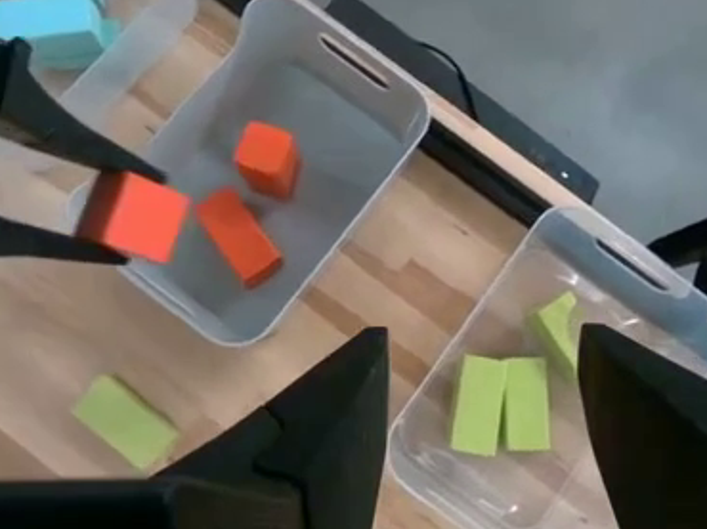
> Tell me the actual length of the block near 113,413.
65 mm
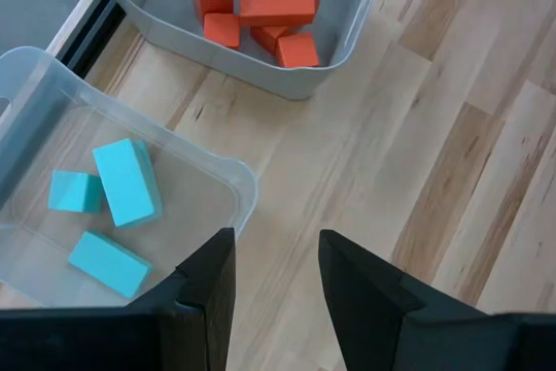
> Tell me the actual length of the light blue block near 102,258.
59 mm
